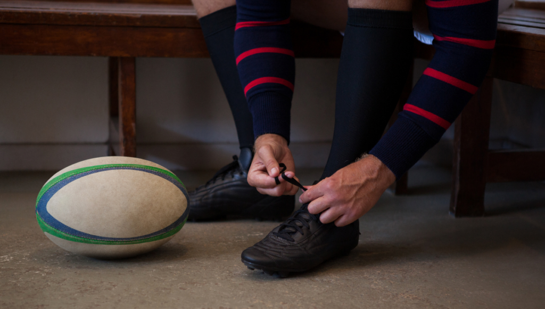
wondering how long the white rugby ball located at (112, 206) is
1) 0.3m
2) 0.2m
3) 0.5m
4) 0.1m
1)

Camera-wise, the second black boot located at (236, 196) or the navy sock located at (369, 80), which is closer?
1) the second black boot
2) the navy sock
2)

What's the grasp width for the navy sock located at (369, 80) in m? Roughly is fine.
0.1m

The white rugby ball located at (112, 206) — how wide is it in reality in m? Roughly is fine.
0.2m

Any idea how wide the black rugby boot located at (301, 244) is in m? Roughly is fine.
0.1m

